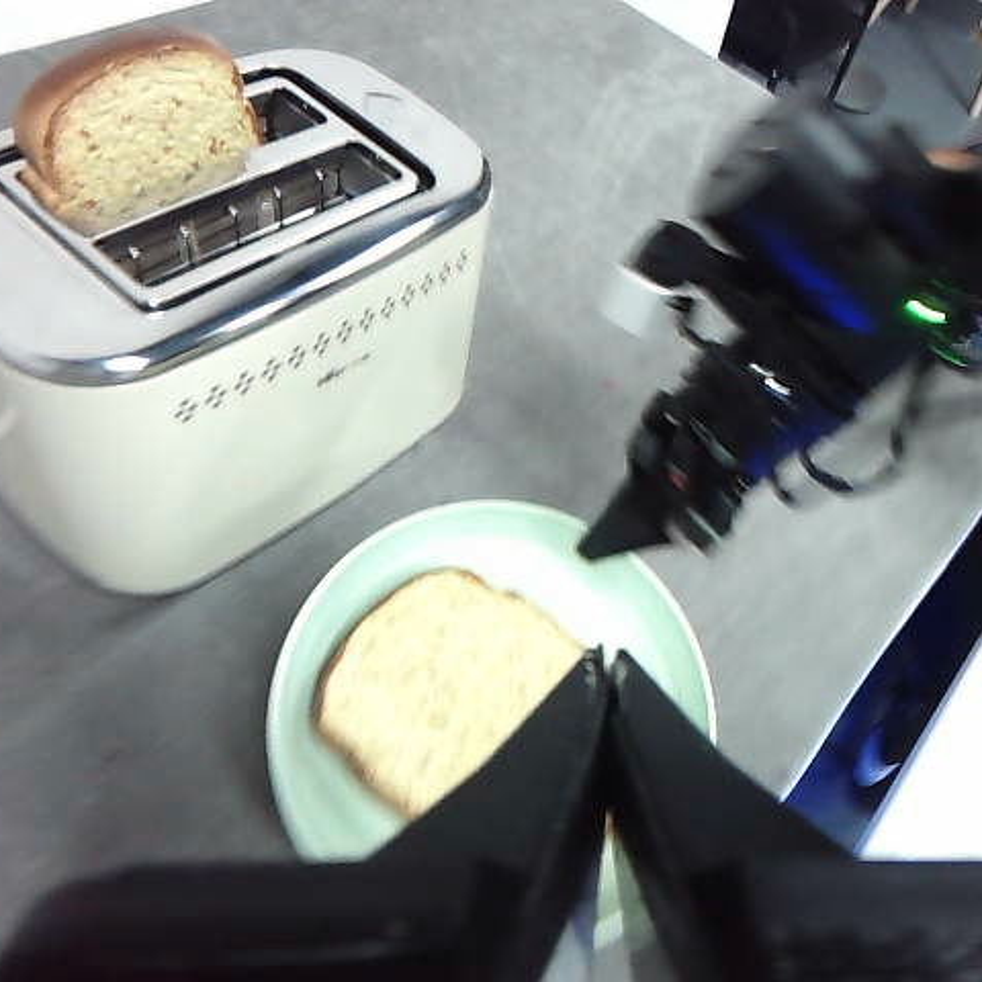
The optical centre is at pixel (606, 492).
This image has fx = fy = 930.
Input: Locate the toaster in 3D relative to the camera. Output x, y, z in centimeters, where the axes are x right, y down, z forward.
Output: (-17.0, -4.2, 36.3)
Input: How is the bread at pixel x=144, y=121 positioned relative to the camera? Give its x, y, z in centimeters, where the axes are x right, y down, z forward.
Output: (-19.9, -16.0, 40.2)
